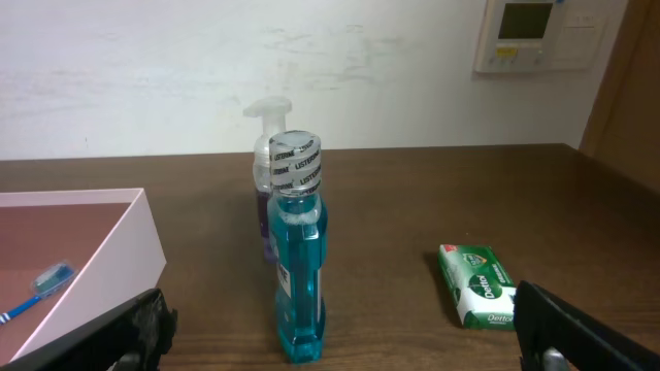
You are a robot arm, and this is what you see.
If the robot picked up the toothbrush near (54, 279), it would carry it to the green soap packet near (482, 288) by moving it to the right in the frame.
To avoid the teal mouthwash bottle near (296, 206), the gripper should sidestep right.
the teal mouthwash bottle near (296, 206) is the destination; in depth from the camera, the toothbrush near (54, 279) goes closer
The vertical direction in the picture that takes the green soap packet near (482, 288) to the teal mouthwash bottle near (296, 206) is up.
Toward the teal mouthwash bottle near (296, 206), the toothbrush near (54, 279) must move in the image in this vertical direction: up.
